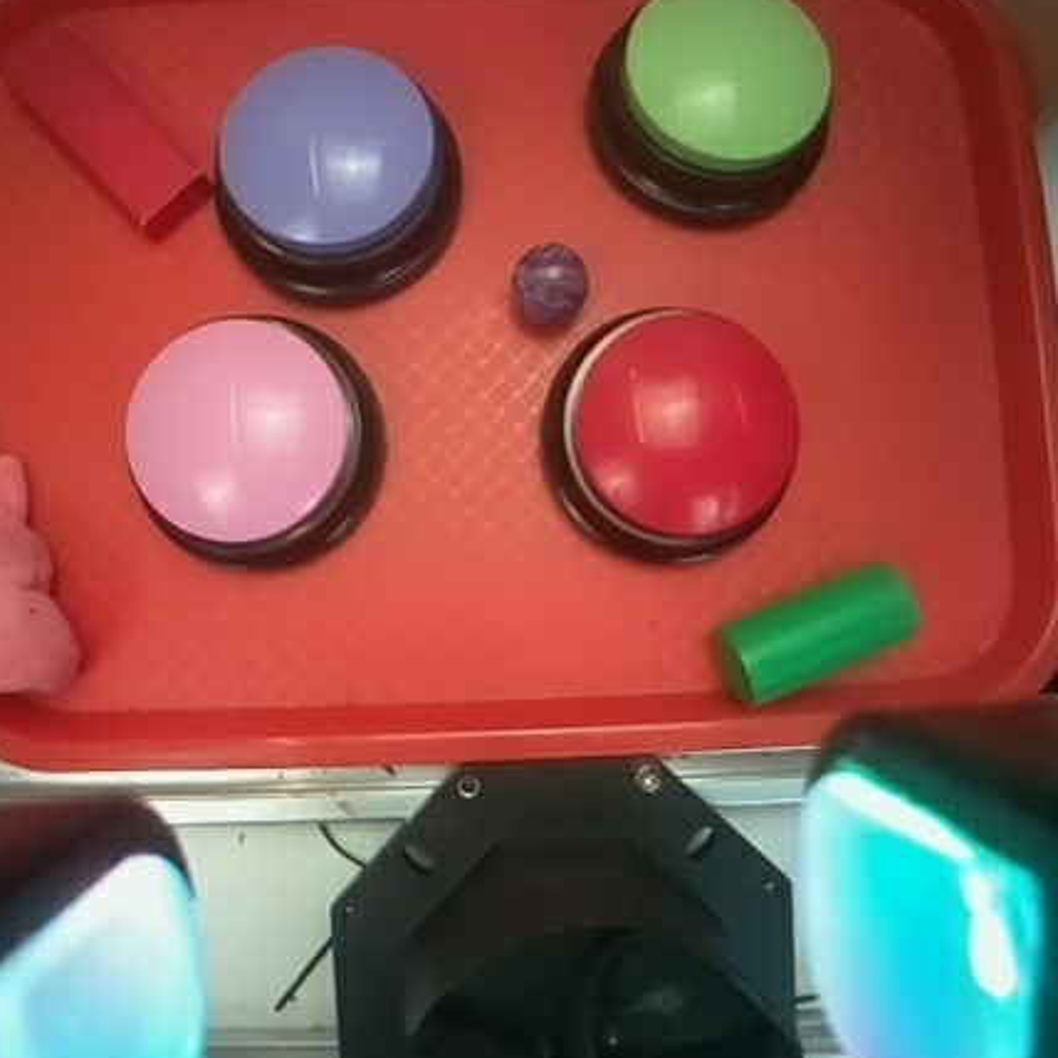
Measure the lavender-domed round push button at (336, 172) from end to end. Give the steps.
Real size ≈ 7.9 cm
Edge pixels: (336, 48), (336, 290)
Size in pixels = 290 − 48 = 242 px
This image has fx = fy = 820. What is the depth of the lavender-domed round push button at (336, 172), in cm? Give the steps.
Distance = focal length × real size ÷ size in pixels = 820 × 7.9 ÷ 242 = 26.8 cm
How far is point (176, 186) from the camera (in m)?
0.28
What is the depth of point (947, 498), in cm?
29.0
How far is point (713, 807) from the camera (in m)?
0.28
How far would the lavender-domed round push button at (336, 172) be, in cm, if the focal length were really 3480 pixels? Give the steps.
Distance = focal length × real size ÷ size in pixels = 3480 × 7.9 ÷ 242 = 113.6 cm
